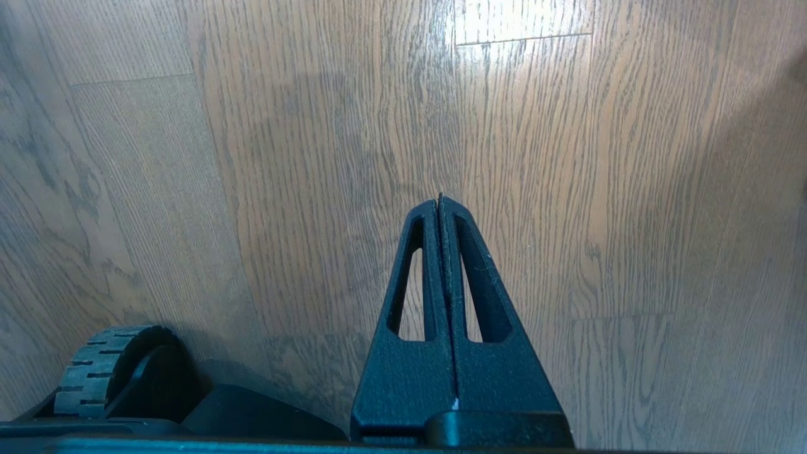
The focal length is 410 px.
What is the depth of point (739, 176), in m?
0.415
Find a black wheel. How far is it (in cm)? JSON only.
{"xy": [99, 371], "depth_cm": 38.7}
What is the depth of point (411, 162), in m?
0.415
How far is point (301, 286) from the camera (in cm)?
46.7
